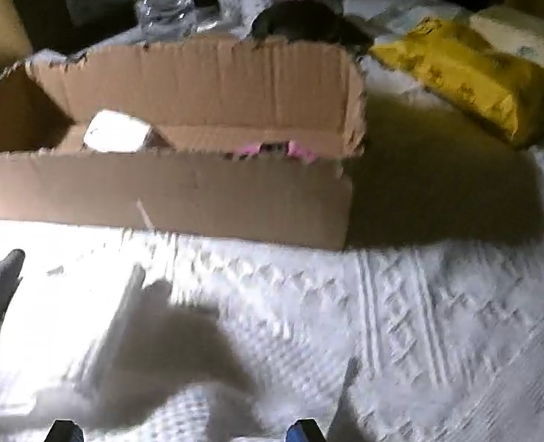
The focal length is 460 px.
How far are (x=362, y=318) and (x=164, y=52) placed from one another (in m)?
0.221

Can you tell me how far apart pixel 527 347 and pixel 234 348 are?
150 millimetres

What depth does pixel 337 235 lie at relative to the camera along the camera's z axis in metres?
0.241

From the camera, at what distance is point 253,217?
0.782ft

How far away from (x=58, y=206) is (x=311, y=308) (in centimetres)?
16.0

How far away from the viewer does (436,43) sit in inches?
13.48

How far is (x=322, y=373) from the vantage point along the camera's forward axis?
196mm

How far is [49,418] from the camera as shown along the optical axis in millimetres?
121

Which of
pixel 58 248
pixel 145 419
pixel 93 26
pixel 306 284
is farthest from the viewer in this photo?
pixel 93 26

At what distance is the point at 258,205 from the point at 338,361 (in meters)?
0.085

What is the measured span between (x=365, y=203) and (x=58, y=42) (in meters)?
0.448

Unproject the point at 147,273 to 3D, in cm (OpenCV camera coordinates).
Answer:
(-6.7, 2.8, 24.1)

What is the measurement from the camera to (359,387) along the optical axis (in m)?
0.191

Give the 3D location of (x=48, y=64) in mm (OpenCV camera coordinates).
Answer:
(-167, -130, 317)

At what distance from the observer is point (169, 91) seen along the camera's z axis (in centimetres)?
32.4

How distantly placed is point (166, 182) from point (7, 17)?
355 millimetres

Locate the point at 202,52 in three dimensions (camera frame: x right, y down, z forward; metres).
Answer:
(-0.043, -0.118, 0.303)

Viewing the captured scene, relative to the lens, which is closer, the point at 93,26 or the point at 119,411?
the point at 119,411

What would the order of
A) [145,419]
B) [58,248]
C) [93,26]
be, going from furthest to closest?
1. [93,26]
2. [58,248]
3. [145,419]

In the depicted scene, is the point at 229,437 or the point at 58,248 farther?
the point at 58,248

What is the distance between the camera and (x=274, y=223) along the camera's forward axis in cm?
24.0

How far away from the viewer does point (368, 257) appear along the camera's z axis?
24.6cm
